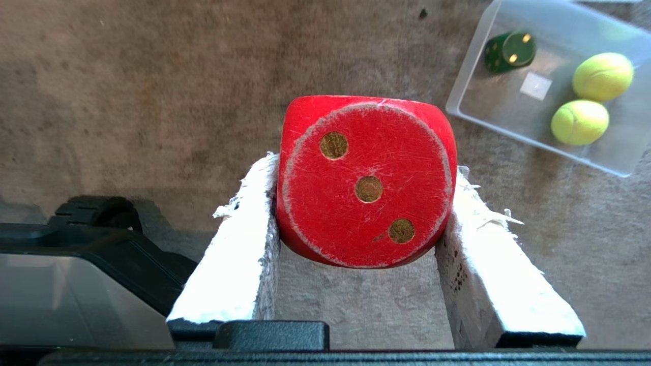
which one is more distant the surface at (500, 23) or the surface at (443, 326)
surface at (443, 326)
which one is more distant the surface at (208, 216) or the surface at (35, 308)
surface at (208, 216)
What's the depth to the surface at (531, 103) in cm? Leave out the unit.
49.9
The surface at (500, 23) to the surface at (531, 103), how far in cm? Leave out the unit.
13.0
